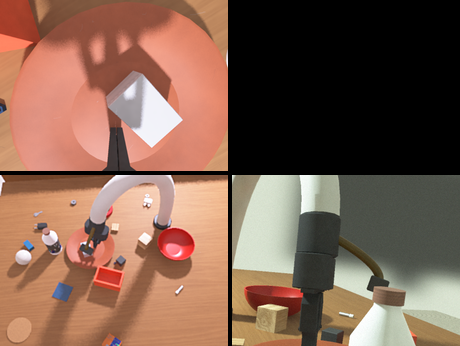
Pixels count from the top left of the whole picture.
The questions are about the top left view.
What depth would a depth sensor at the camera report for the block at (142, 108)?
Its depth is about 4.2 inches.
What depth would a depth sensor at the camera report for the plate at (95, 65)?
Its depth is about 4.8 inches.
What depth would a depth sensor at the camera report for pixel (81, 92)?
Its depth is about 5.1 inches.
